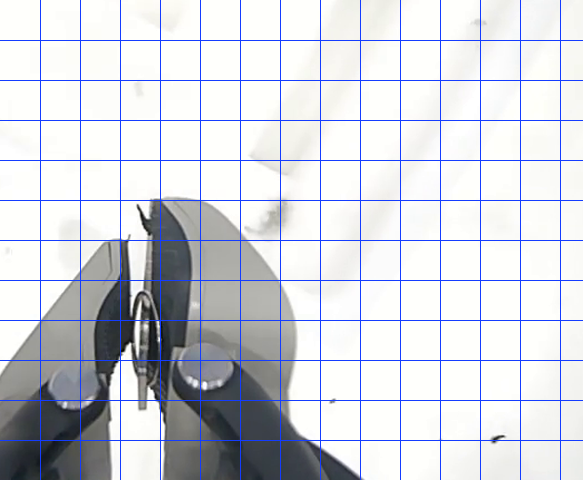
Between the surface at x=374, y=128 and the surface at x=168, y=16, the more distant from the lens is the surface at x=374, y=128.
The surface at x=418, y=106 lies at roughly nine inches from the camera.
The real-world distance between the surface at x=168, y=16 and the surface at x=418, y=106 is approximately four inches.
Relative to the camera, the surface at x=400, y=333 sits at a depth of eleven inches.
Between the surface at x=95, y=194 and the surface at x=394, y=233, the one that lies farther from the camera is the surface at x=394, y=233.
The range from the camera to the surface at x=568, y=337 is twelve inches.
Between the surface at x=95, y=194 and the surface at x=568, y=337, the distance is ten inches.
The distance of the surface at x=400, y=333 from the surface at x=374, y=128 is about four inches.
